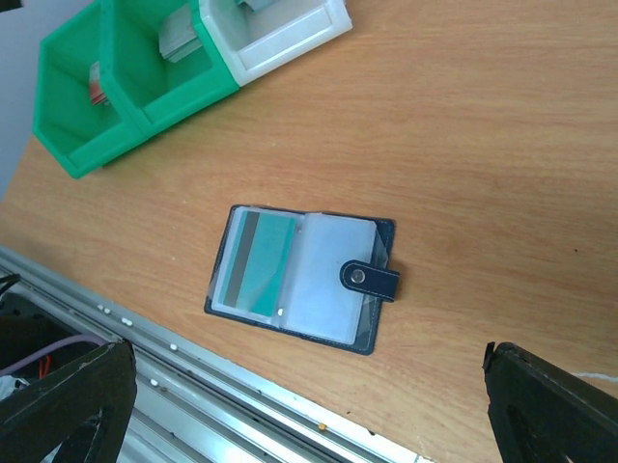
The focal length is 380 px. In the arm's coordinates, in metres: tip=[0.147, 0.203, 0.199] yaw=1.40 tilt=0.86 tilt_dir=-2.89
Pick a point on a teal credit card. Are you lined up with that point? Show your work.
Teal credit card: pixel (263, 241)
Spot straight below the gripper: (429, 356)
Gap right in the picture: about -0.129 m
Gap up in the picture: about 0.094 m
Picture right, in the arm's axes = (cos(yaw), sin(yaw)) = (cos(1.40), sin(1.40)) = (0.170, 0.985)
Picture up, in the arm's axes = (-sin(yaw), cos(yaw)) = (-0.985, 0.170)
Move = gap right * picture right + gap up * picture up = -0.129 * (0.170, 0.985) + 0.094 * (-0.985, 0.170) = (-0.115, -0.111) m
Target = tip + move = (0.147, 0.203) + (-0.115, -0.111) = (0.032, 0.092) m
Length of the move = sqrt((-0.115)^2 + (-0.111)^2) = 0.160 m
Lined up (within 0.02 m)? 0.160 >= 0.02, so no
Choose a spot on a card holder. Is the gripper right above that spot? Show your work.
Card holder: pixel (305, 275)
Spot straight below the gripper: (429, 356)
Gap right in the picture: about -0.089 m
Gap up in the picture: about 0.062 m
Picture right, in the arm's axes = (cos(yaw), sin(yaw)) = (cos(1.40), sin(1.40)) = (0.170, 0.985)
Picture up, in the arm's axes = (-sin(yaw), cos(yaw)) = (-0.985, 0.170)
Move = gap right * picture right + gap up * picture up = -0.089 * (0.170, 0.985) + 0.062 * (-0.985, 0.170) = (-0.076, -0.077) m
Target = tip + move = (0.147, 0.203) + (-0.076, -0.077) = (0.071, 0.126) m
Length of the move = sqrt((-0.076)^2 + (-0.077)^2) = 0.108 m
Lined up (within 0.02 m)? 0.108 >= 0.02, so no
